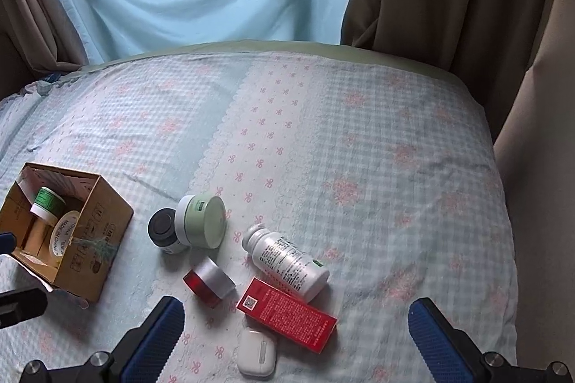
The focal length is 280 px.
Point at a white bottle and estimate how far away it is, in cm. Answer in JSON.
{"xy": [287, 262], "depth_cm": 29.7}
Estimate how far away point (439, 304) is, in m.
0.298
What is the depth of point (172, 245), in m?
0.334
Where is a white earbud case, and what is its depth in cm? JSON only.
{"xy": [256, 354], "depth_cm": 28.1}
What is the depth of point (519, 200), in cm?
49.0
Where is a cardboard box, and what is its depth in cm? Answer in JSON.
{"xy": [92, 240], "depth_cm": 30.6}
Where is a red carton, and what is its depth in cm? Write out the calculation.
Position in the image: (287, 313)
Endpoints: (277, 333), (296, 297)
Span in the image = sqrt((296 - 277)^2 + (333 - 297)^2) = 41 px
Real span ≈ 4.3 cm
Distance = focal length * real span / span in the image = 280 * 4.3 / 41 = 29.4 cm
